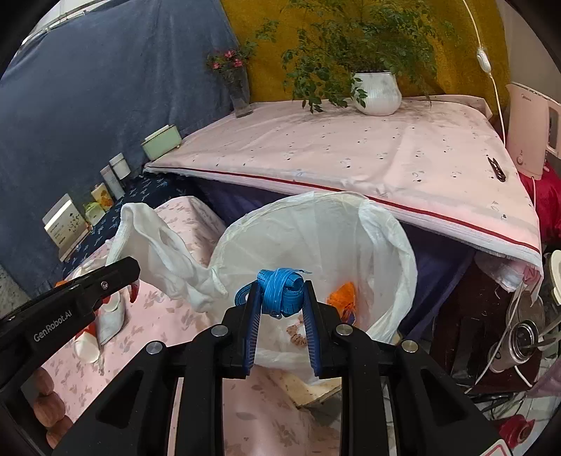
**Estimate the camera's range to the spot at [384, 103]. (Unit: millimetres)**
About 483mm

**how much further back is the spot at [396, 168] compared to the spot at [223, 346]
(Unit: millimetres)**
About 226mm

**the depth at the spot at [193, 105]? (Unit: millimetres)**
About 994mm

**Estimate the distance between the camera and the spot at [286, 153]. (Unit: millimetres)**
About 432mm

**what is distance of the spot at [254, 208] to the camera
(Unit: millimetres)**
About 798mm

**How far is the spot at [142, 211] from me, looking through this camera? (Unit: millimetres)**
About 136mm

